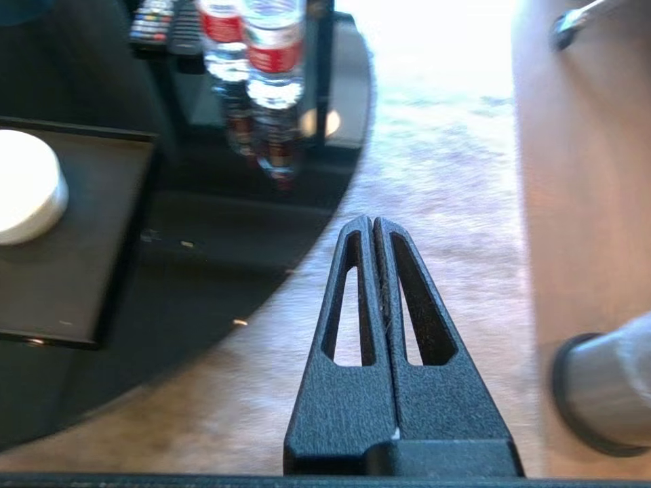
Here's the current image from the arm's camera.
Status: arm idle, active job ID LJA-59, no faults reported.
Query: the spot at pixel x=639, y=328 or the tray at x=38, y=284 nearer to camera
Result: The tray at x=38, y=284
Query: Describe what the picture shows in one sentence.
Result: A black gripper points over a pale rug beside a glossy dark round-edged table holding bottles, remote controls, and a white round object on a dark tray, with a wooden floor to the right.
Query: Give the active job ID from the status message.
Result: LJA-59
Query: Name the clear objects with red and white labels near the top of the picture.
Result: Plastic water bottles
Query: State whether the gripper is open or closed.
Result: The gripper is closed.
